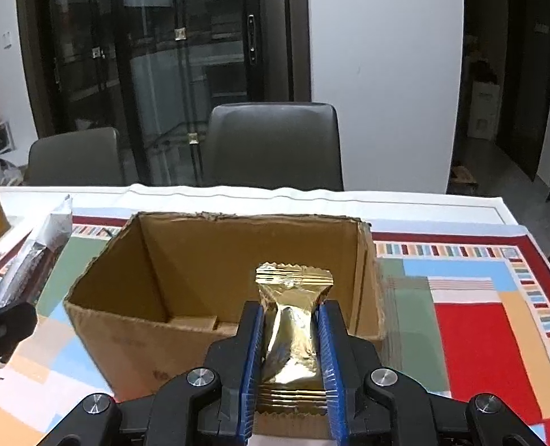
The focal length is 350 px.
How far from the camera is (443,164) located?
4.324ft

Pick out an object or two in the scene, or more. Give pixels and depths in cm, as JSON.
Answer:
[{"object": "gold foil snack packet", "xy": [292, 325], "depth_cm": 10.9}, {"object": "open cardboard box", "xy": [115, 330], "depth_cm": 21.8}]

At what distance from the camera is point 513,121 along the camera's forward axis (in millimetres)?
2560

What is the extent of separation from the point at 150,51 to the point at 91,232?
1171 millimetres

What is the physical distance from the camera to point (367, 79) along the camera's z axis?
3.961 feet

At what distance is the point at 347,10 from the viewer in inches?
42.50

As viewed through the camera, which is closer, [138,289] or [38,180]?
[138,289]

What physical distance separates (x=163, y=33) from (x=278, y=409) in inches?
64.58

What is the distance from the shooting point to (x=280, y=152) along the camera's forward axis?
0.91 m

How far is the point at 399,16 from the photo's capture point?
41.31 inches

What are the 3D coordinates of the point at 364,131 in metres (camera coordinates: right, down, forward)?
(0.351, -0.363, 1.320)

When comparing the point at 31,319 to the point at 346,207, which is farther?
the point at 346,207

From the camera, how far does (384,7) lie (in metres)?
1.04

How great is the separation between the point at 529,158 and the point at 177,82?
265.3 cm

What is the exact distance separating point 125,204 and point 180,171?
43.38 inches

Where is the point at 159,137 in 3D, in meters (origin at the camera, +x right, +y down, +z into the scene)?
(-0.586, -0.427, 1.660)

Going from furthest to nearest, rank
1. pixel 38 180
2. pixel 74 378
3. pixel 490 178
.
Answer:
pixel 490 178, pixel 38 180, pixel 74 378

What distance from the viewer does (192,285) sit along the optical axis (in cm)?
37.5
